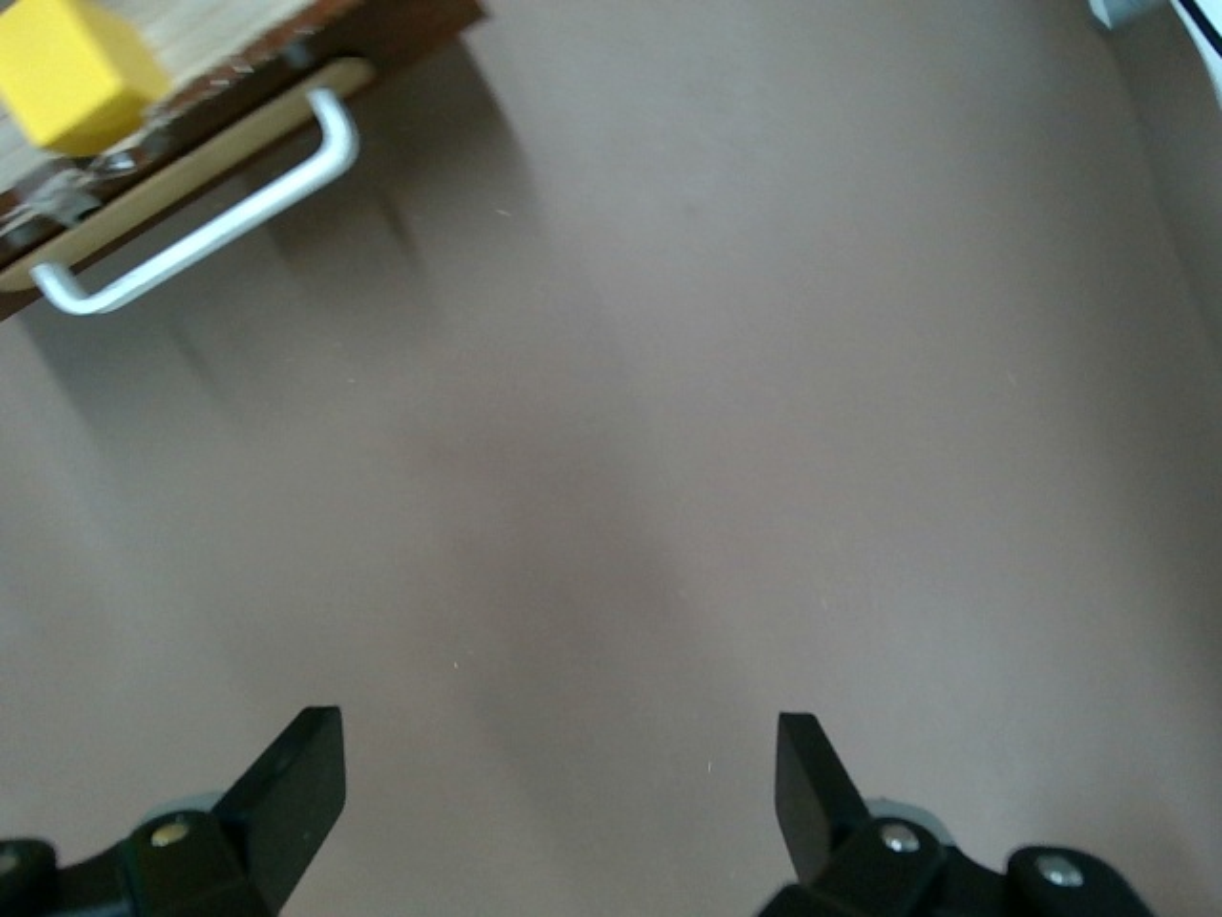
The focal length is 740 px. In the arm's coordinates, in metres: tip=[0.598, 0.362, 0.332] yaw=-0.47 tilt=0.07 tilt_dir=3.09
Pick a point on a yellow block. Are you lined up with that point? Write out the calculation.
Yellow block: pixel (79, 71)
Spot straight below the gripper: (625, 478)
Error right in the picture ≈ -0.224 m
Error up in the picture ≈ 0.206 m
Picture right, in the arm's axes = (cos(yaw), sin(yaw)) = (cos(-0.47), sin(-0.47)) = (0.892, -0.453)
Picture up, in the arm's axes = (-sin(yaw), cos(yaw)) = (0.453, 0.892)
Move = error right · picture right + error up · picture up = -0.224 · (0.892, -0.453) + 0.206 · (0.453, 0.892) = (-0.106, 0.285) m
Target = tip + move = (0.598, 0.362) + (-0.106, 0.285) = (0.492, 0.647) m
Length of the move = √((-0.106)² + 0.285²) = 0.304 m
Lined up (within 0.02 m)? 0.304 ≥ 0.02, so no
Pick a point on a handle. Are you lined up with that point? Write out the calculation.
Handle: pixel (337, 151)
Spot straight below the gripper: (625, 478)
Error right in the picture ≈ -0.123 m
Error up in the picture ≈ 0.176 m
Picture right, in the arm's axes = (cos(yaw), sin(yaw)) = (cos(-0.47), sin(-0.47)) = (0.892, -0.453)
Picture up, in the arm's axes = (-sin(yaw), cos(yaw)) = (0.453, 0.892)
Move = error right · picture right + error up · picture up = -0.123 · (0.892, -0.453) + 0.176 · (0.453, 0.892) = (-0.030, 0.213) m
Target = tip + move = (0.598, 0.362) + (-0.030, 0.213) = (0.568, 0.575) m
Length of the move = √((-0.030)² + 0.213²) = 0.215 m
Lined up (within 0.02 m)? 0.215 ≥ 0.02, so no
